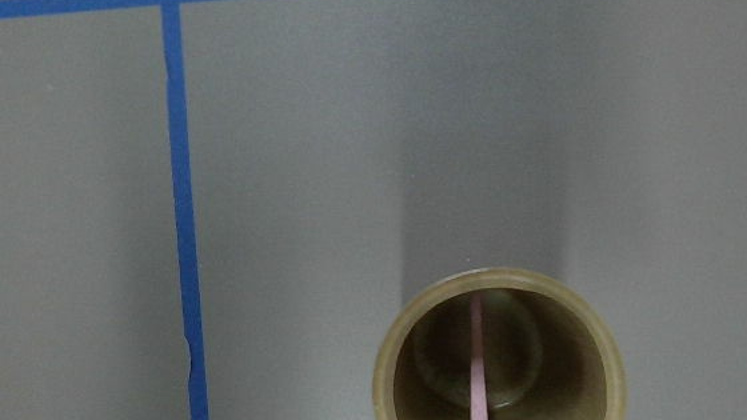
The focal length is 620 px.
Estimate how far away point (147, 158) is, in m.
0.326
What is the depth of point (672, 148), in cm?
31.5
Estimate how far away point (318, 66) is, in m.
0.320
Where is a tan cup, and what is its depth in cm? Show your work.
Location: (388, 384)
Endpoints: (374, 406), (623, 378)
Apparent size = √((623 − 374)² + (406 − 378)²) = 251 px
Physical size ≈ 8.3 cm
Distance from the camera = focal length × physical size / apparent size = 620 × 8.3 / 251 = 20.5 cm
